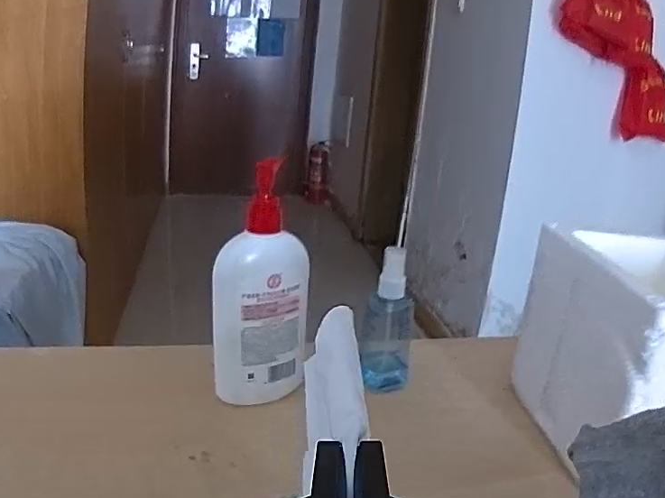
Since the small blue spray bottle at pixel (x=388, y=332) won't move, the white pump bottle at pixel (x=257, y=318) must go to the right in the image to meet it.
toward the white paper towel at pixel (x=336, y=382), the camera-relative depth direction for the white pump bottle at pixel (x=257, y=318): closer
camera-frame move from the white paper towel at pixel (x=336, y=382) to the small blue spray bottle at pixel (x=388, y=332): 4 centimetres to the right, 0 centimetres up and 34 centimetres forward
